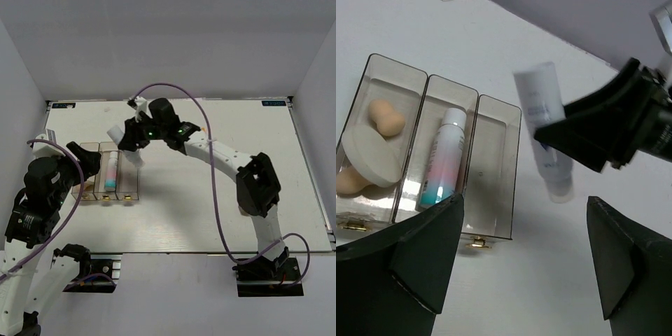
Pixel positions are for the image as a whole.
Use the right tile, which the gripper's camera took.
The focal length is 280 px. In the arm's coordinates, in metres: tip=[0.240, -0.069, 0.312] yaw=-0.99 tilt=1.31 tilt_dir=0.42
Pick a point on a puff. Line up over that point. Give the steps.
Puff: at (369, 154)
Where the gripper would land: (416, 248)
Error right in the picture: about -0.082 m
Error up in the picture: about 0.101 m
Picture right, in the arm's axes = (cos(yaw), sin(yaw)) = (cos(-0.99), sin(-0.99)) = (0.549, -0.836)
Picture up, in the arm's axes = (-sin(yaw), cos(yaw)) = (0.836, 0.549)
Move = error right * picture right + error up * picture up = -0.082 * (0.549, -0.836) + 0.101 * (0.836, 0.549) = (0.039, 0.124) m
New position = tip + move = (0.240, -0.069) + (0.039, 0.124) = (0.279, 0.055) m
Length of the move = sqrt(0.039^2 + 0.124^2) = 0.130 m
Lined up to begin with (within 0.02 m)? 0.130 >= 0.02, so no
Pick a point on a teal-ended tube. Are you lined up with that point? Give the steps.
Teal-ended tube: at (444, 157)
Where the gripper would land: (416, 248)
Error right in the picture: about 0.010 m
Error up in the picture: about 0.125 m
Picture right, in the arm's axes = (cos(yaw), sin(yaw)) = (cos(-0.99), sin(-0.99)) = (0.549, -0.836)
Picture up, in the arm's axes = (-sin(yaw), cos(yaw)) = (0.836, 0.549)
Move = error right * picture right + error up * picture up = 0.010 * (0.549, -0.836) + 0.125 * (0.836, 0.549) = (0.110, 0.060) m
New position = tip + move = (0.240, -0.069) + (0.110, 0.060) = (0.350, -0.009) m
Length of the move = sqrt(0.110^2 + 0.060^2) = 0.125 m
Lined up (within 0.02 m)? 0.125 >= 0.02, so no
